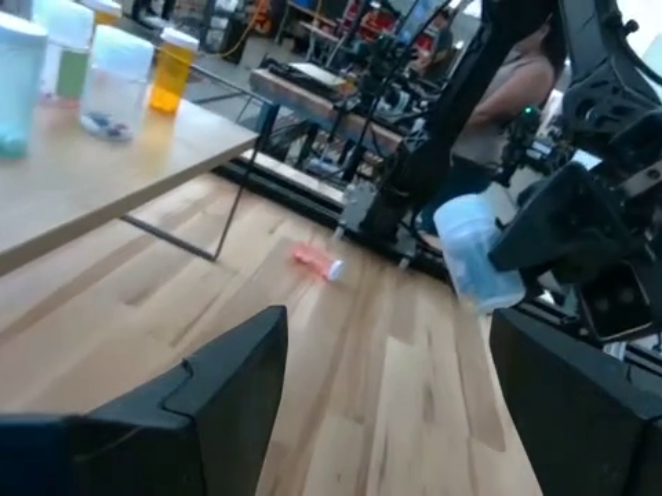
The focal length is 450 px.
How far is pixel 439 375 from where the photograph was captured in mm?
469

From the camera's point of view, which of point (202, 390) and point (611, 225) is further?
point (611, 225)

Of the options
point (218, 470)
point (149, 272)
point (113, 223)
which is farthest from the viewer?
point (113, 223)

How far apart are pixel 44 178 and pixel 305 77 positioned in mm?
1676

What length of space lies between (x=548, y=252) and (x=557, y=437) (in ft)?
0.589

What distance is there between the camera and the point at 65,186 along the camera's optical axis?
0.226m

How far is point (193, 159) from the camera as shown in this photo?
0.319 meters

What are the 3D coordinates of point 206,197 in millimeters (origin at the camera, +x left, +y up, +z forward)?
(165, 67, 607)

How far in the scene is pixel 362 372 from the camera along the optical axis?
16.68 inches

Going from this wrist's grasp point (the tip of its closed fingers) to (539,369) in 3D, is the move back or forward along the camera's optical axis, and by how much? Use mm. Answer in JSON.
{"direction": "back", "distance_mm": 27}

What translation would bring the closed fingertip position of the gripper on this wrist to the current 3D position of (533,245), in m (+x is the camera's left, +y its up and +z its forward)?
(-0.093, 0.021, 0.127)

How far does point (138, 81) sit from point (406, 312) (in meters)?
0.392

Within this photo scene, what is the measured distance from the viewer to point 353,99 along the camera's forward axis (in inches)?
66.19

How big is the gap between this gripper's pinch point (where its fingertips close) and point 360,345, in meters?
0.362

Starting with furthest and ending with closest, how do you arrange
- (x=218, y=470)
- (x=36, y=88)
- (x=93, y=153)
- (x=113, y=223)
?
(x=113, y=223), (x=93, y=153), (x=36, y=88), (x=218, y=470)

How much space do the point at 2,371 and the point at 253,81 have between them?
151.6cm

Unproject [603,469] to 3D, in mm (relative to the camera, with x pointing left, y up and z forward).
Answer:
(-41, -34, 64)

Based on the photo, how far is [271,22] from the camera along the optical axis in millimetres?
5171

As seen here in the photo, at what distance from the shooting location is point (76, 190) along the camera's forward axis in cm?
22.8

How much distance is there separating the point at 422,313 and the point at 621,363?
0.507m

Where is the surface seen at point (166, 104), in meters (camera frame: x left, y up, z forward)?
(0.134, 0.118, 0.375)

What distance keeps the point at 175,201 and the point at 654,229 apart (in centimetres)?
49.9

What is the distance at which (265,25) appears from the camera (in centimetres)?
518.9

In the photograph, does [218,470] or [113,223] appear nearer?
[218,470]

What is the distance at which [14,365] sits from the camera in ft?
0.970

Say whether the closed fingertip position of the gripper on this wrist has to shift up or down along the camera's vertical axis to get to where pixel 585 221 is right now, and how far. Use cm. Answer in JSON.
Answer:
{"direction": "up", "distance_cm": 3.5}

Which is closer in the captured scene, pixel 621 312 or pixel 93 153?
pixel 621 312
